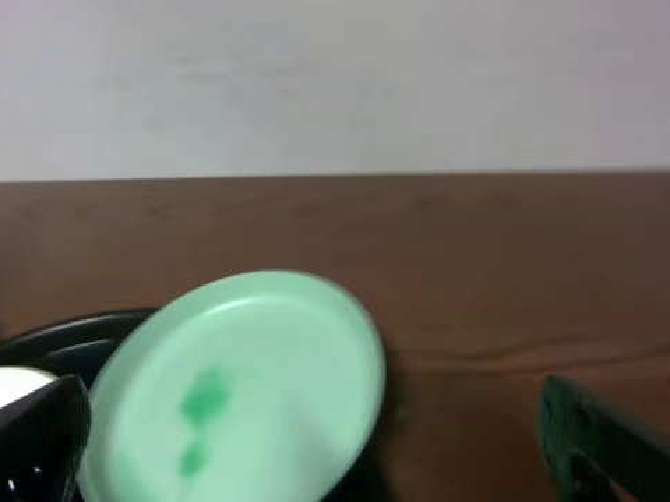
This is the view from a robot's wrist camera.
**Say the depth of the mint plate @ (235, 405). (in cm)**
Roughly 26.9 centimetres

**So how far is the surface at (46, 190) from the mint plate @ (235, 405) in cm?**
Roughly 56.8 centimetres

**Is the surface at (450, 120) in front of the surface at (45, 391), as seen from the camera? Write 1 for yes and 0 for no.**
0

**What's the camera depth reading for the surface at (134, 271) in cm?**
Roughly 44.8 centimetres

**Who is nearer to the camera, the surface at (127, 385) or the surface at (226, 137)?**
The surface at (127, 385)

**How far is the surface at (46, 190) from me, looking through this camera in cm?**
Roughly 65.4 centimetres

